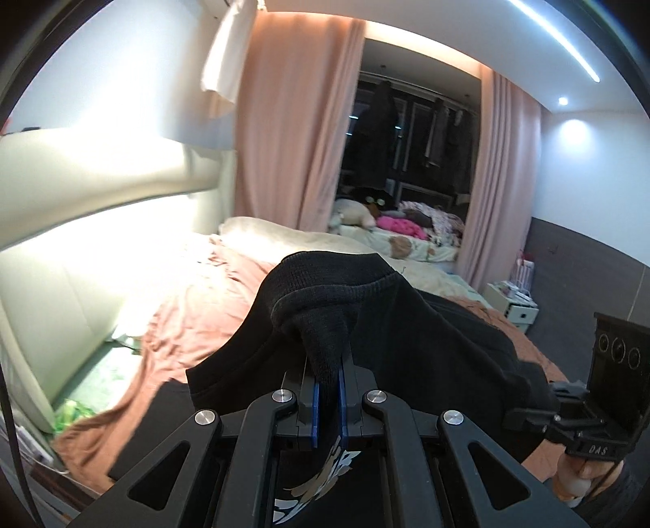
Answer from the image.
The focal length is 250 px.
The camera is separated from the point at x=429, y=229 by 7 ft.
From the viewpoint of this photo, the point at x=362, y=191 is 8 ft away.
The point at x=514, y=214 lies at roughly 6 ft from the camera.
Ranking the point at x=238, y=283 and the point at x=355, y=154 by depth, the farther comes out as the point at x=355, y=154.
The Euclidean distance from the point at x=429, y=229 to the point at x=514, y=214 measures 3 ft.
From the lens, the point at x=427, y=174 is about 8 ft away.
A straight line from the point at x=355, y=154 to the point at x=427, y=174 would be 3 ft long.
